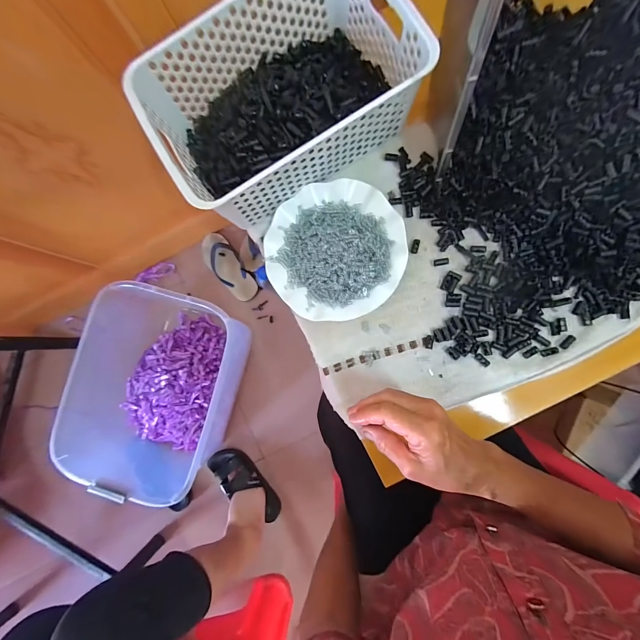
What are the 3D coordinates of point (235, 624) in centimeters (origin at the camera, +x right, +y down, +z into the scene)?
(-21.0, 75.7, 76.1)

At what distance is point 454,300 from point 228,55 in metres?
0.429

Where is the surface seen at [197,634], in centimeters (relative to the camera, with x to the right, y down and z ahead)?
(-29.7, 76.3, 74.1)

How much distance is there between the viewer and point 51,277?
1.031m

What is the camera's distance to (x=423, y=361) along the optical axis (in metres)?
0.405

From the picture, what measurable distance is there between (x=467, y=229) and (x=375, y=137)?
0.563 feet

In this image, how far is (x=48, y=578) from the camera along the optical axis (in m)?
0.983

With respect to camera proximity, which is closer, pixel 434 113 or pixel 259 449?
pixel 434 113

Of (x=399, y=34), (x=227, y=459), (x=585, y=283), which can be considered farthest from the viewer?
(x=227, y=459)

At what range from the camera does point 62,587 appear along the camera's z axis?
0.995 m

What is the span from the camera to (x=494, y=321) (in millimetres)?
394

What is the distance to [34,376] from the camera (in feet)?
3.238

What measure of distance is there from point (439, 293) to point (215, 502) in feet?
2.979

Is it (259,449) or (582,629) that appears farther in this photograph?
(259,449)

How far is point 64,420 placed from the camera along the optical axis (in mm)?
706

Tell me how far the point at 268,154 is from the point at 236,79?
155mm

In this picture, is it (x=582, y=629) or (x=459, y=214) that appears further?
(x=459, y=214)

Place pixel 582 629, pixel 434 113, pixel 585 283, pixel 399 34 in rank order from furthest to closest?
1. pixel 434 113
2. pixel 585 283
3. pixel 399 34
4. pixel 582 629

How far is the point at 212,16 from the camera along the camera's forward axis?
350mm

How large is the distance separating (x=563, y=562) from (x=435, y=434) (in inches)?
5.95

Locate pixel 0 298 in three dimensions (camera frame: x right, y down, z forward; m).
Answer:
(-0.979, -0.066, 0.938)

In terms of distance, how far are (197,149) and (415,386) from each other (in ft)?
1.434

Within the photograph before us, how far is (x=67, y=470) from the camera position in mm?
703
